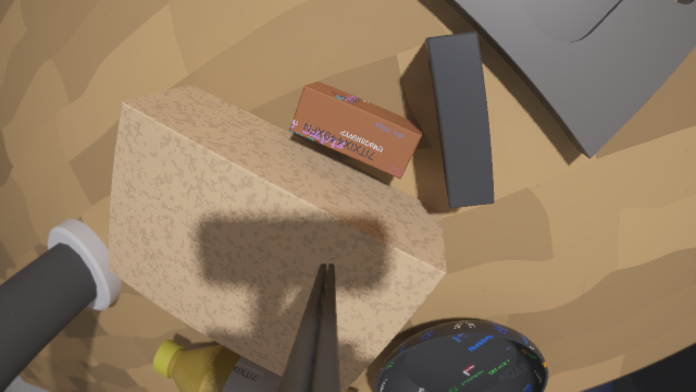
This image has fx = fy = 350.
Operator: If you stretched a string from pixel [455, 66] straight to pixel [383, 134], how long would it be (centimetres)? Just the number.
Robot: 4.3
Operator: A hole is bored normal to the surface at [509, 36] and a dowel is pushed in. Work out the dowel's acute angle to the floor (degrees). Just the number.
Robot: 90
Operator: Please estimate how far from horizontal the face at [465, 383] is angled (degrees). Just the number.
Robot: 0
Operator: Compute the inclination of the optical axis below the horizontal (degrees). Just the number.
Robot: 64
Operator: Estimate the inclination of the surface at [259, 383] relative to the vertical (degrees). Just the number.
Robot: 8
